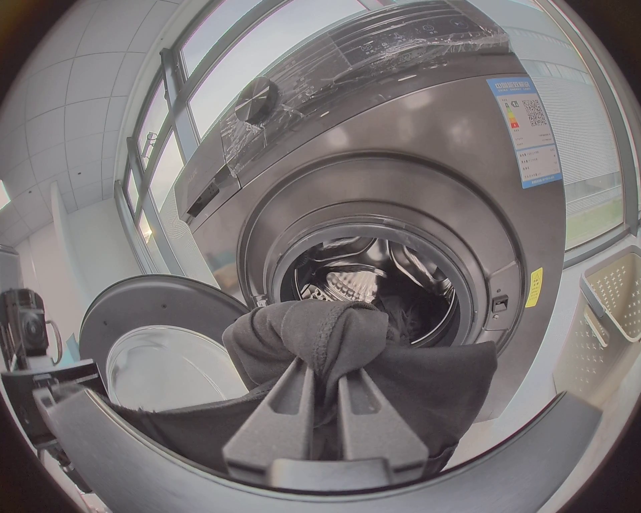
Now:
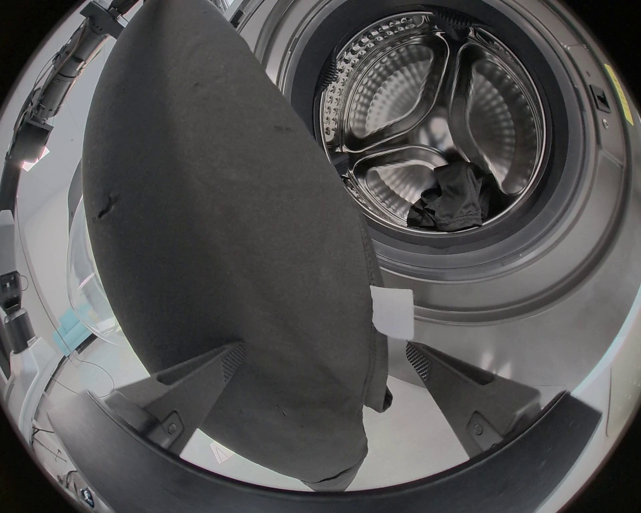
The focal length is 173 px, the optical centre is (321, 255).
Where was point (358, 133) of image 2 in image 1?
[317, 246]
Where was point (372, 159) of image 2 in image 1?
[330, 267]
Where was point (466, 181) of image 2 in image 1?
[399, 317]
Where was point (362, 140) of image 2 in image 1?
[321, 253]
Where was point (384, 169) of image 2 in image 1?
[340, 275]
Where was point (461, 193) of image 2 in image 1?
[397, 325]
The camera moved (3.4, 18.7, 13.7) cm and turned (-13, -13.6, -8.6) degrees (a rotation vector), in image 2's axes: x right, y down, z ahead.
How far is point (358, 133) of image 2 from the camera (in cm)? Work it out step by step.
Same point in image 1: (317, 246)
Lens distortion: too large to triangulate
Depth by eye ≈ 41.1 cm
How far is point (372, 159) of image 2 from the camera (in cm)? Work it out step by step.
Same point in image 1: (330, 267)
Lens distortion: too large to triangulate
Depth by eye ≈ 42.4 cm
